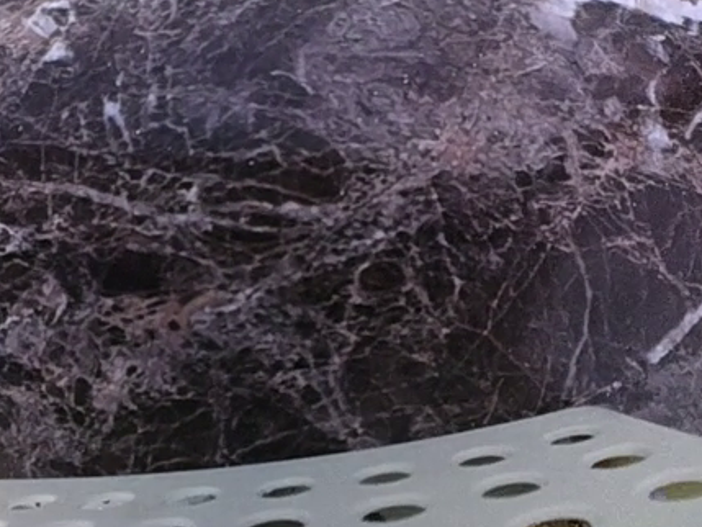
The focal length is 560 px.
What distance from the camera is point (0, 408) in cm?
9.9

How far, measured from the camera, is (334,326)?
0.333 feet

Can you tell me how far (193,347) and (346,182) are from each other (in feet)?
0.137

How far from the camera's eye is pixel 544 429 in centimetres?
9.2

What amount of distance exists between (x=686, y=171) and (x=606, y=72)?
1.05 inches

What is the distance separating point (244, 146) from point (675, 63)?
0.314ft

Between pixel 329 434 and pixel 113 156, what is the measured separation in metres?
0.068

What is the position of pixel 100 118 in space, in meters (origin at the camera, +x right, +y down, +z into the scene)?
(-0.050, -0.029, 0.103)

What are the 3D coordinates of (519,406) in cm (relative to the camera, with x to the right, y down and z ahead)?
(3.2, 2.7, 10.2)

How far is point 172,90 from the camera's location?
10.3 centimetres

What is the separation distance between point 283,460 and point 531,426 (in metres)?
0.046

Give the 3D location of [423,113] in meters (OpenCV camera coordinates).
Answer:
(0.014, -0.028, 0.104)

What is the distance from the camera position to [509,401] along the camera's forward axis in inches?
4.00

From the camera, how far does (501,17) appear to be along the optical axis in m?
0.105

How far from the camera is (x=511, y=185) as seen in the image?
10.3 centimetres

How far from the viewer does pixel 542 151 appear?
10.4 centimetres

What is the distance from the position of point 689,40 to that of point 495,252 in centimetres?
7.1

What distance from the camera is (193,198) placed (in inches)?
4.02
